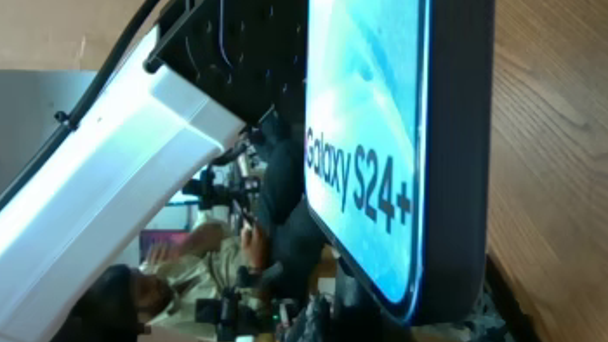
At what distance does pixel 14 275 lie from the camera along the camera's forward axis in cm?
30.8

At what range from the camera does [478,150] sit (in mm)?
61

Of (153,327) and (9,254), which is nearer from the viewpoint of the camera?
(9,254)

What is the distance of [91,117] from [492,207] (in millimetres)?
429

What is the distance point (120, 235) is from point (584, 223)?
1.151 feet

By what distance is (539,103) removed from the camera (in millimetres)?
498

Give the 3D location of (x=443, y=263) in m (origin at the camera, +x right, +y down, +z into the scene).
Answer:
(0.016, 0.010, 0.063)

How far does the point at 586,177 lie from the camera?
43.8cm

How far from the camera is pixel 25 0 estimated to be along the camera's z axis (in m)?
0.794

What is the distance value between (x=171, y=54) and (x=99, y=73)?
58 mm

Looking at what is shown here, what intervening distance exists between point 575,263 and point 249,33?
35.1 centimetres

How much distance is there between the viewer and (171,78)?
269 millimetres

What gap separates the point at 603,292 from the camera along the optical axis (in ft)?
1.391

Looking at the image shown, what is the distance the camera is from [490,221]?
0.590m

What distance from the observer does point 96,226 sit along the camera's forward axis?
12.03 inches

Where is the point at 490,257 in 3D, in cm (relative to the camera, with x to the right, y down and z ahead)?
(20.0, 9.3, 59.0)

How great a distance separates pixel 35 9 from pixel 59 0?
0.035 metres

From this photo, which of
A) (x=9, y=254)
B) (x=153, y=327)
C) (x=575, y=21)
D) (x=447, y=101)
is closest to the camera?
(x=447, y=101)

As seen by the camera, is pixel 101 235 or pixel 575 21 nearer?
pixel 101 235

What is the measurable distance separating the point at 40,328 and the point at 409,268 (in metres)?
0.308

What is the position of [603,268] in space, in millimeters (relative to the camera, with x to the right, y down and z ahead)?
(235, 77, 423)

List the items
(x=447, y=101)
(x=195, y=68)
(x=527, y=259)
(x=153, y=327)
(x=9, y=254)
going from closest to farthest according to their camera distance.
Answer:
(x=447, y=101) < (x=195, y=68) < (x=9, y=254) < (x=153, y=327) < (x=527, y=259)
